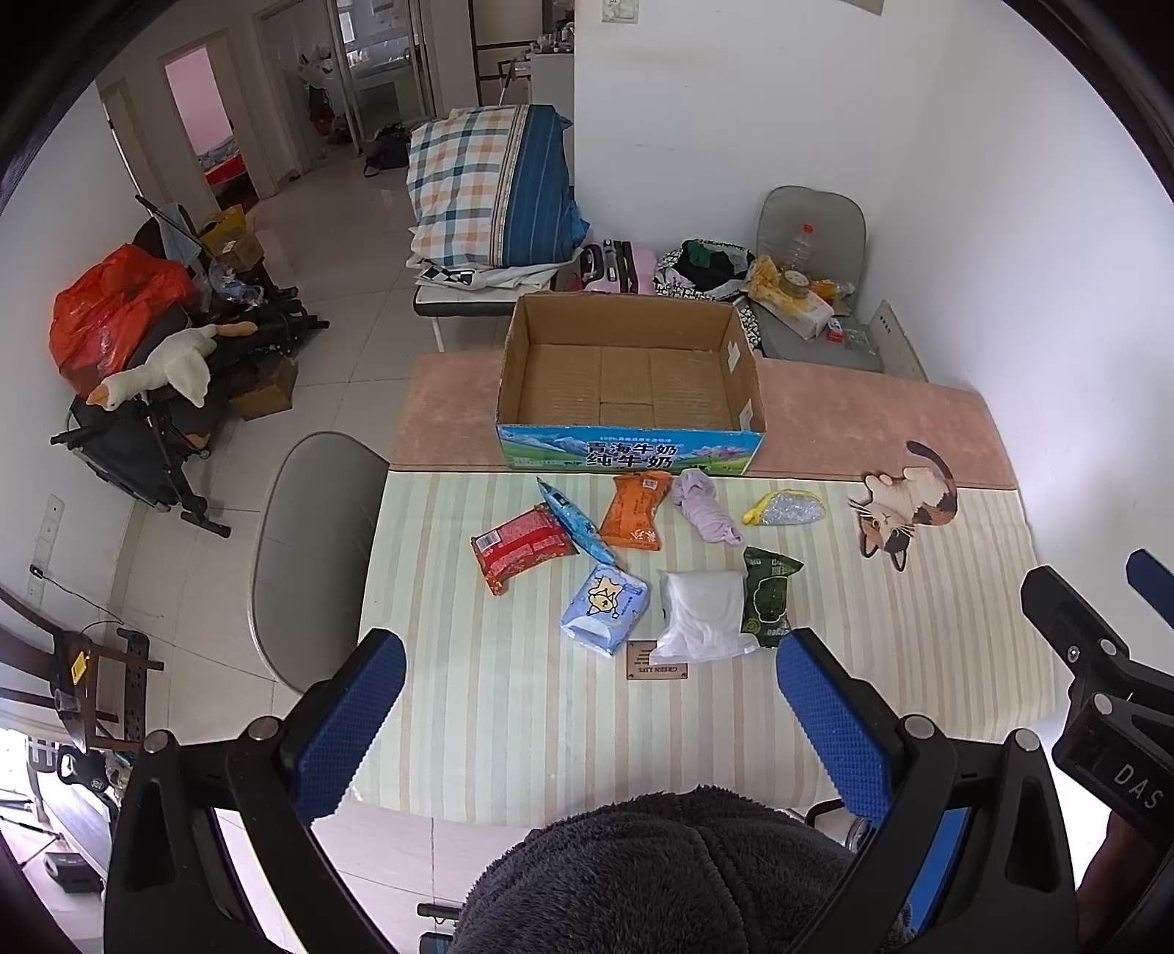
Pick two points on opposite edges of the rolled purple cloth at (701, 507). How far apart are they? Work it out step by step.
Actual size ≈ 10.7 cm
Endpoints: (682, 471), (721, 543)
Size in pixels = √((721 − 682)² + (543 − 471)²) = 82 px
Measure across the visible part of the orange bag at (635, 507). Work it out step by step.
Actual size ≈ 10.2 cm
Endpoints: (628, 548), (641, 472)
Size in pixels = √((641 − 628)² + (548 − 472)²) = 77 px
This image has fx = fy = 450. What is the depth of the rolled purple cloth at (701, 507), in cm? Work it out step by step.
Distance from the camera = focal length × actual size / size in pixels = 450 × 10.7 / 82 = 58.7 cm
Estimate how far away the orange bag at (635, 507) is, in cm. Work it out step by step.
Distance from the camera = focal length × actual size / size in pixels = 450 × 10.2 / 77 = 59.6 cm
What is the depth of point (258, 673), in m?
1.107
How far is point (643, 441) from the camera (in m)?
0.545
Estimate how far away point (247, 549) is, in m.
1.300
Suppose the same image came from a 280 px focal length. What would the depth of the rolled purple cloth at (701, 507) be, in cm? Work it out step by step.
Distance from the camera = focal length × actual size / size in pixels = 280 × 10.7 / 82 = 36.5 cm
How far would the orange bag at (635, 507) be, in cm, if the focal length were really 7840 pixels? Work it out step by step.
Distance from the camera = focal length × actual size / size in pixels = 7840 × 10.2 / 77 = 1038.5 cm
